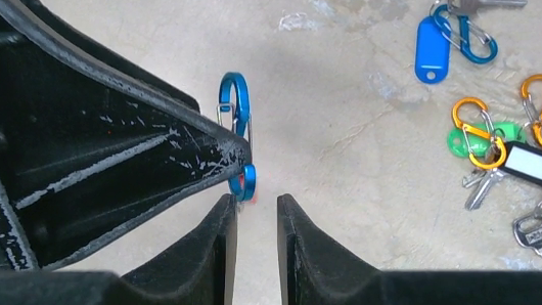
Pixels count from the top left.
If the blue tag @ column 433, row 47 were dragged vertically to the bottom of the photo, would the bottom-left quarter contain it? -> no
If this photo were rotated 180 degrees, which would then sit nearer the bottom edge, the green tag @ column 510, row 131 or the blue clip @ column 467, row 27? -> the blue clip
